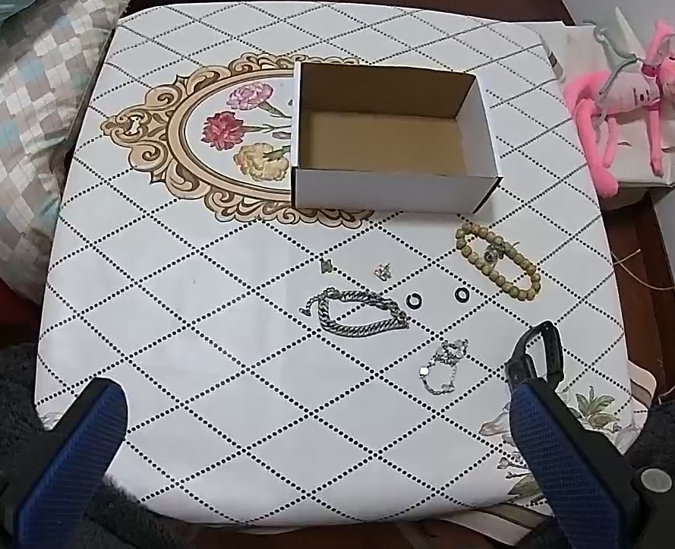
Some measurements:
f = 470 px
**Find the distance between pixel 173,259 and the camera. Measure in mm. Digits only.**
396

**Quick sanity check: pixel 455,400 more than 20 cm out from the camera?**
yes

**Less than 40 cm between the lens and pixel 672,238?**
no

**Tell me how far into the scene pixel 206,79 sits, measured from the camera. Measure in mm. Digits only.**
463

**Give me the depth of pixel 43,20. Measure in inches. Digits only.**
17.4

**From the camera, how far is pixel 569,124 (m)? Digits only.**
0.492

